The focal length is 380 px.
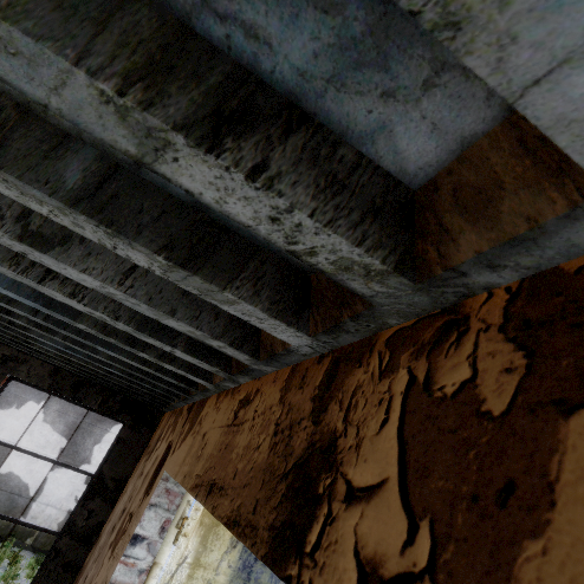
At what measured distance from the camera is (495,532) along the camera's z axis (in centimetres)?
45

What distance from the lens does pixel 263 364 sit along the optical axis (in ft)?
5.63

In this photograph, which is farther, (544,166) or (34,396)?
(34,396)

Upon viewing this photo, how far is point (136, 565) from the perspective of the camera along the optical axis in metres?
2.91

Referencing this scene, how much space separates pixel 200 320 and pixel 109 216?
0.64m

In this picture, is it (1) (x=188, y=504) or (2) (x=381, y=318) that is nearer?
(2) (x=381, y=318)

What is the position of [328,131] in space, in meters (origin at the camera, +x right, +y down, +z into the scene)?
(0.07, -0.31, 0.73)

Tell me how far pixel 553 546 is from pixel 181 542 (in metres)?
3.31

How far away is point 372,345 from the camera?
101 cm

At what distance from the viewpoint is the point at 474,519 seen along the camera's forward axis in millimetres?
490

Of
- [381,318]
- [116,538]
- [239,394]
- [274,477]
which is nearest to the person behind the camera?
[381,318]

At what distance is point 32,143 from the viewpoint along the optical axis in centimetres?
106

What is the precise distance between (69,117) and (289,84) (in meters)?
0.42

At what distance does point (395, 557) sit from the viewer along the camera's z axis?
1.90ft

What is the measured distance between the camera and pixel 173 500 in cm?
312

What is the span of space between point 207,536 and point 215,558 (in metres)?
0.18

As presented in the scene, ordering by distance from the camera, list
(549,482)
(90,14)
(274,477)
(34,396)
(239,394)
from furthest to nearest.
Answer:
(34,396), (239,394), (274,477), (90,14), (549,482)

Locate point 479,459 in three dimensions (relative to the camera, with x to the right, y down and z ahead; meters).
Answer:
(0.28, 0.24, 0.53)

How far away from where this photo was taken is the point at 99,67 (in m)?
0.64

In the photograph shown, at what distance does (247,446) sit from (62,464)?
5.50 metres

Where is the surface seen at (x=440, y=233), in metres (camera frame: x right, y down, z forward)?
(0.29, -0.11, 0.71)

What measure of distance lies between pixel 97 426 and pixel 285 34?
16465mm

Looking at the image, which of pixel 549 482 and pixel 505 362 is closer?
pixel 549 482
